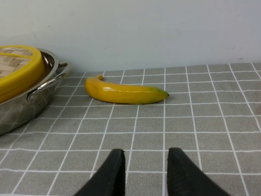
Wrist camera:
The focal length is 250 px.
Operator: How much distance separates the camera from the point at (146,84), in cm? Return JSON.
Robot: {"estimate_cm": 54.2}
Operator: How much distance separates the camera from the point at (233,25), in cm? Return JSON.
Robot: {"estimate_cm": 54.1}
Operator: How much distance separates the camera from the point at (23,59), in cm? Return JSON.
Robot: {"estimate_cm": 45.8}
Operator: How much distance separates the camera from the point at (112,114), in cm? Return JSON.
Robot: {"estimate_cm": 45.7}
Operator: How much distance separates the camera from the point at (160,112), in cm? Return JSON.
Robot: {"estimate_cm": 44.3}
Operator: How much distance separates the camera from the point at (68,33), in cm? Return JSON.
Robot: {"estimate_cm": 58.5}
